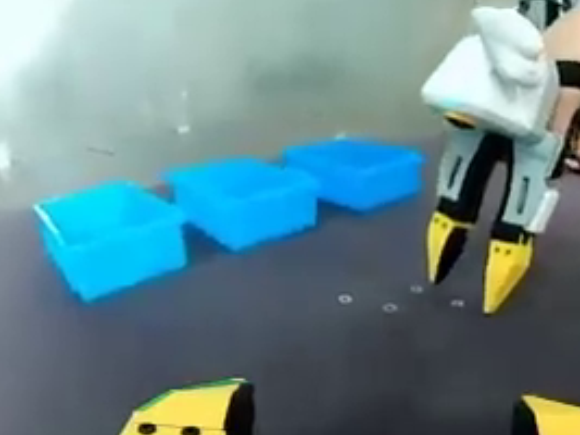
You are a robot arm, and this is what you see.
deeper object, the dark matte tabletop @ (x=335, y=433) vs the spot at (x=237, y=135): the spot at (x=237, y=135)
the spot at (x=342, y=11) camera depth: 83.2 cm
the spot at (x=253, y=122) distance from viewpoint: 79.2 cm
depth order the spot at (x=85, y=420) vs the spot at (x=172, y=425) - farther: the spot at (x=85, y=420)
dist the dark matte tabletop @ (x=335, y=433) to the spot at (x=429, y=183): 48.5 cm
